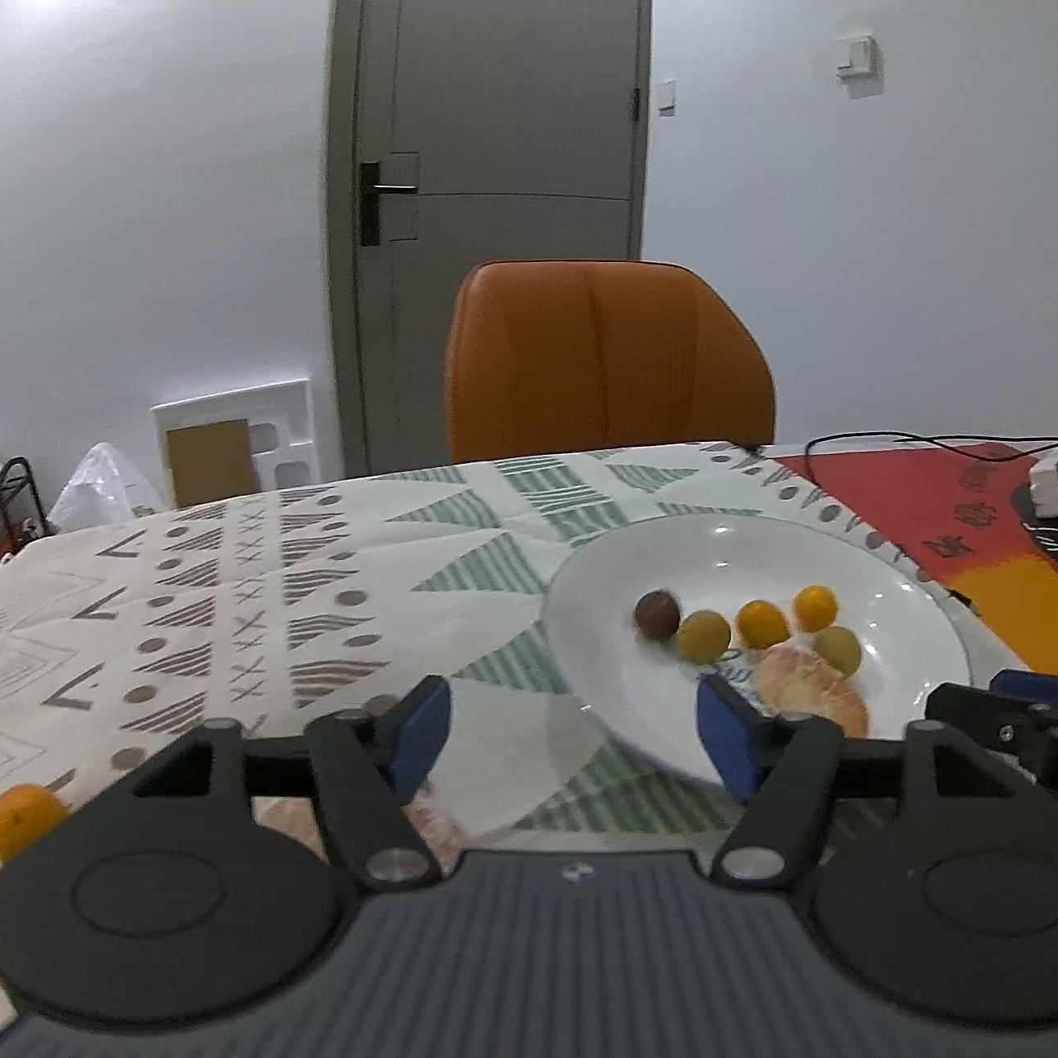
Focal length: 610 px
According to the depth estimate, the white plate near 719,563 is 34.2 centimetres from the camera.
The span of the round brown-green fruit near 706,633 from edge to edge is 2.8 centimetres.
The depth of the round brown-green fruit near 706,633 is 28.4 centimetres.
